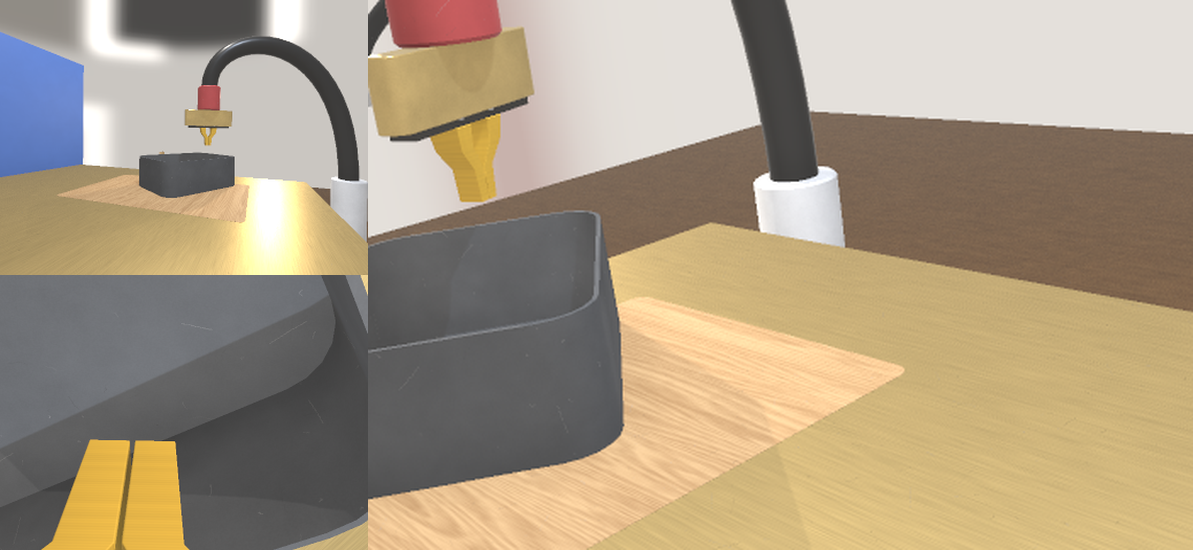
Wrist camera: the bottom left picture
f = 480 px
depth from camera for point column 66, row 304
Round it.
20 centimetres
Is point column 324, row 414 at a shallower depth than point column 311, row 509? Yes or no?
no
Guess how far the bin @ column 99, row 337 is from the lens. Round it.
21 centimetres
